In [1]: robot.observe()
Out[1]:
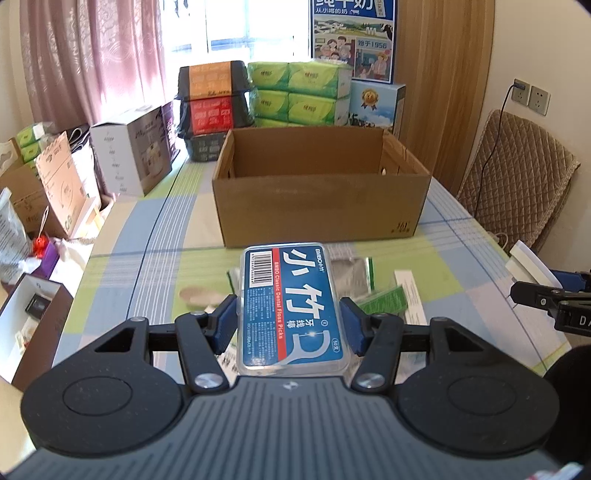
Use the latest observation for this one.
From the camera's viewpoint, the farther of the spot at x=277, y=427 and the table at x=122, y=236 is the table at x=122, y=236.
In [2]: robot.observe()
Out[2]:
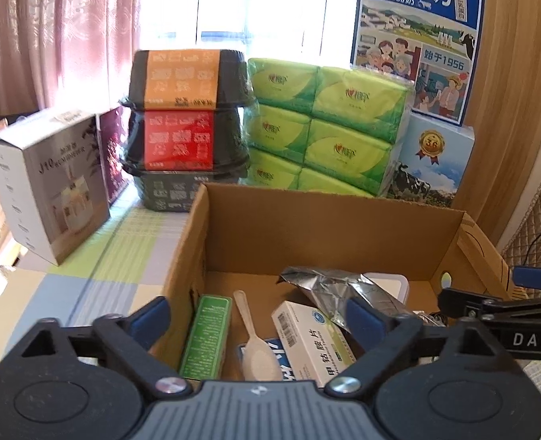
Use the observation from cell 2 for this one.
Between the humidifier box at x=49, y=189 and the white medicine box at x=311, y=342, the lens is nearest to the white medicine box.
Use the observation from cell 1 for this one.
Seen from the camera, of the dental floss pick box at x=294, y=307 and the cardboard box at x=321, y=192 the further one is the cardboard box.
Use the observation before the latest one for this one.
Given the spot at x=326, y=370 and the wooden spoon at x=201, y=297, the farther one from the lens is the wooden spoon at x=201, y=297.
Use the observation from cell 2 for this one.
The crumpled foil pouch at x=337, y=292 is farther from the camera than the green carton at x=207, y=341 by 43 mm.
